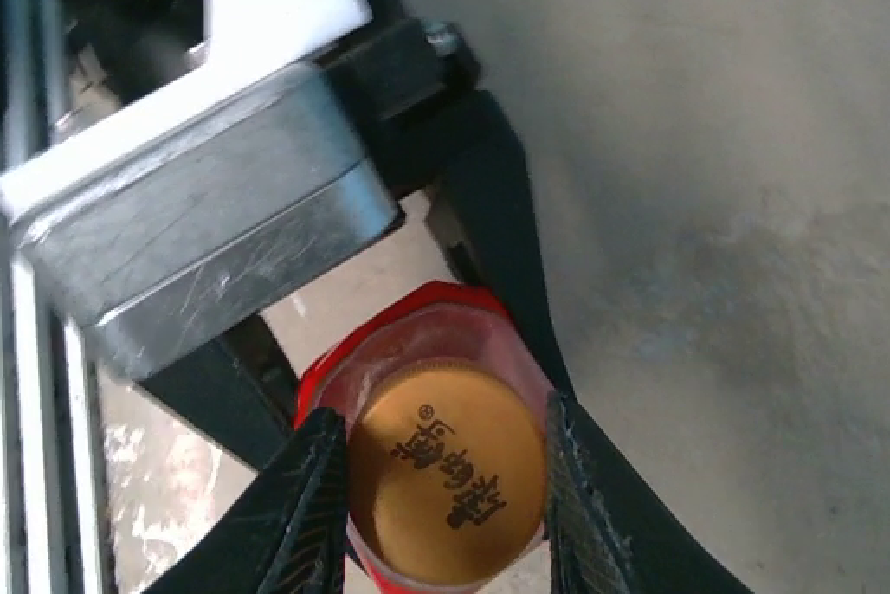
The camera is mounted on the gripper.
From the tips of the fingers, how far is it to the cap? Answer: 9 millimeters
